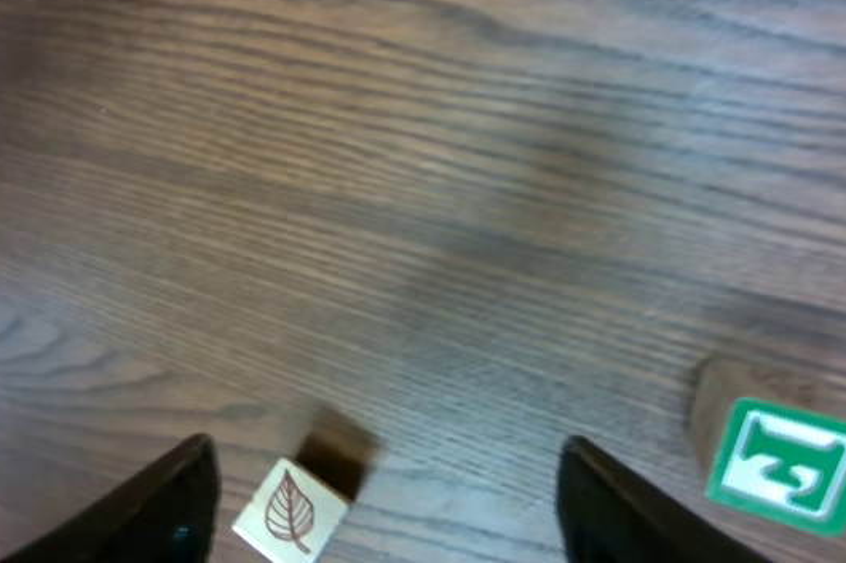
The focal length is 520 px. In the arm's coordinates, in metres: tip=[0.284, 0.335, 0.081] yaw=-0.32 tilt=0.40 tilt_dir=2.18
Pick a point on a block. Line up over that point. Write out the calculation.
Block: pixel (784, 456)
Spot straight below the gripper: (469, 330)
Gap right in the image ≈ 0.083 m
Gap up in the image ≈ -0.014 m
Image right, in the arm's axes = (cos(yaw), sin(yaw)) = (cos(-0.32), sin(-0.32)) = (0.949, -0.315)
Image up, in the arm's axes = (-sin(yaw), cos(yaw)) = (0.315, 0.949)
Move = gap right · image right + gap up · image up = 0.083 · (0.949, -0.315) + (-0.014) · (0.315, 0.949) = (0.074, -0.039) m
Target = tip + move = (0.284, 0.335) + (0.074, -0.039) = (0.358, 0.296) m
Distance to move = √(0.074² + (-0.039)²) = 0.084 m
Lined up before moving (within 0.02 m)? 0.084 ≥ 0.02, so no
